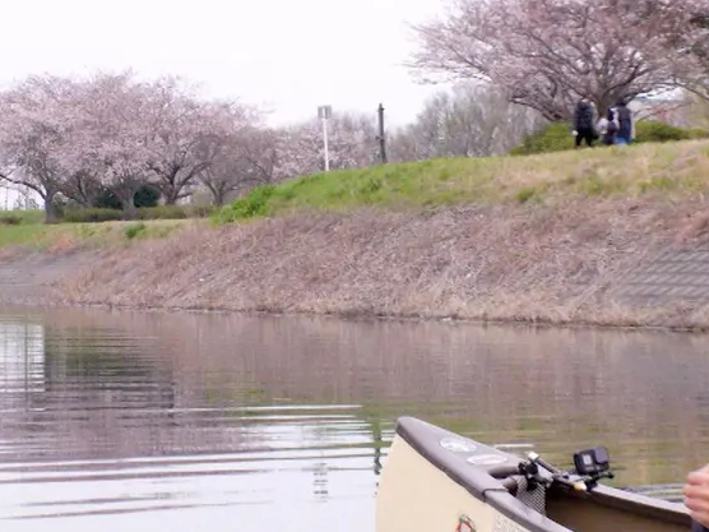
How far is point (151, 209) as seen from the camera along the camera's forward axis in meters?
51.7

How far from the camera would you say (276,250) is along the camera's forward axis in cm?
3228

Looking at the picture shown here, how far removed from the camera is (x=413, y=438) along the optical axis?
216 inches

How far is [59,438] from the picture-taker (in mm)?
10788

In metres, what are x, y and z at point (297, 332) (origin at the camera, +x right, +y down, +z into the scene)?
(-0.78, 0.91, 22.39)

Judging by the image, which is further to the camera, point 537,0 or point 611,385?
point 537,0

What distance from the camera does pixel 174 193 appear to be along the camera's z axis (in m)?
58.1

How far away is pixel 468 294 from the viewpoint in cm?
2551

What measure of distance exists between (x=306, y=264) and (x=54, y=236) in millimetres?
15885

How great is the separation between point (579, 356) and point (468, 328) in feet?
18.6

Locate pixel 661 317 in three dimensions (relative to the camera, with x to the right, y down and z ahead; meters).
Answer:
(4.07, 0.68, 21.66)

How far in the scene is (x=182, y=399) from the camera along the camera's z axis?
43.0ft

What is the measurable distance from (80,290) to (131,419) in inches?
970

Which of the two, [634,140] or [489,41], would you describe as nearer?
[634,140]

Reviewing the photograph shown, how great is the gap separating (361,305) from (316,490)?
18.5m

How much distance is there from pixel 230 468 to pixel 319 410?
2884 mm

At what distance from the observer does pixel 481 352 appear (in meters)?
17.7

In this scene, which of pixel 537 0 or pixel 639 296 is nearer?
pixel 639 296

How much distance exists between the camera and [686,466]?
9.12 metres

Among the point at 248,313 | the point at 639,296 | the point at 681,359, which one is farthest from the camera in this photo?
the point at 248,313

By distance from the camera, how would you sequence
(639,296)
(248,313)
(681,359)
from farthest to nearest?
(248,313), (639,296), (681,359)

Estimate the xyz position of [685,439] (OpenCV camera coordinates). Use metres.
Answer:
(2.08, 1.09, 10.24)

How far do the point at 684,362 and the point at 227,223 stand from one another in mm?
21093
